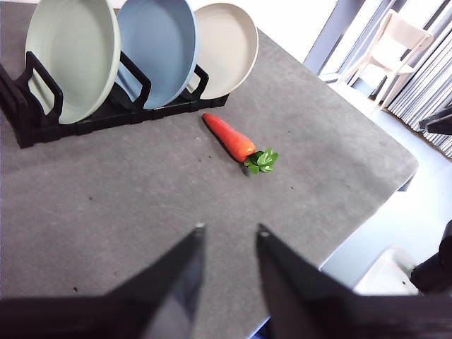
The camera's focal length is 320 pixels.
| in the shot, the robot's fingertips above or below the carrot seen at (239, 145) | below |
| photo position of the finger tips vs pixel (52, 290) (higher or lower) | higher |
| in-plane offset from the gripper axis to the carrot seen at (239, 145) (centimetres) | 1.4 to the right / 8.6 down |
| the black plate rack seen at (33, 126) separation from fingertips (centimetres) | 41.7 |
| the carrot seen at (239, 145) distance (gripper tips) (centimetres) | 44.3 |
